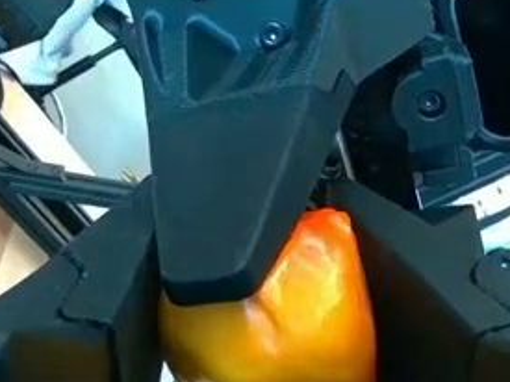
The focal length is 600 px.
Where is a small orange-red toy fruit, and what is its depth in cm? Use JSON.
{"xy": [295, 308], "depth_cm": 7.3}
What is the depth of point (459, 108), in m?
0.14
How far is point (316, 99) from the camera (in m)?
0.09
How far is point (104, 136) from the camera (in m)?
2.93
